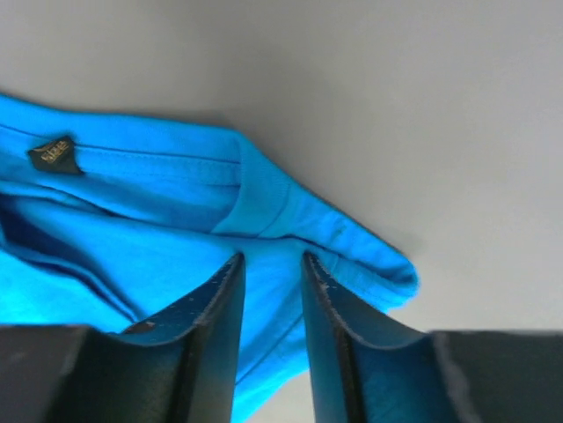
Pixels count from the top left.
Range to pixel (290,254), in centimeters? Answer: It's 14.3 centimeters away.
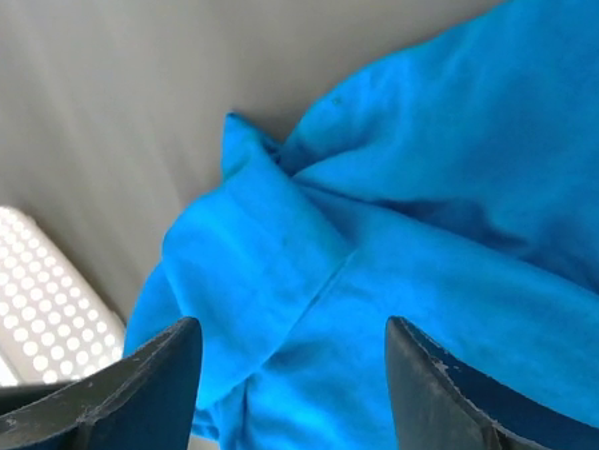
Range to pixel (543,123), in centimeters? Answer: It's 12.0 centimeters away.
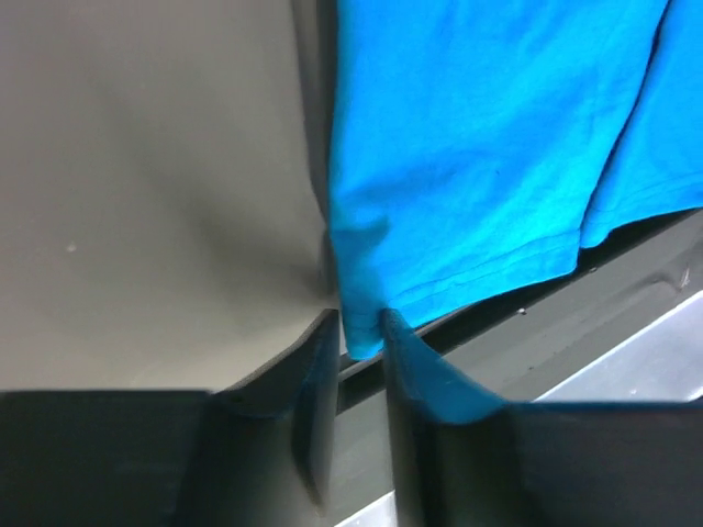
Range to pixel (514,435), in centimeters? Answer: It's 3.2 centimeters away.
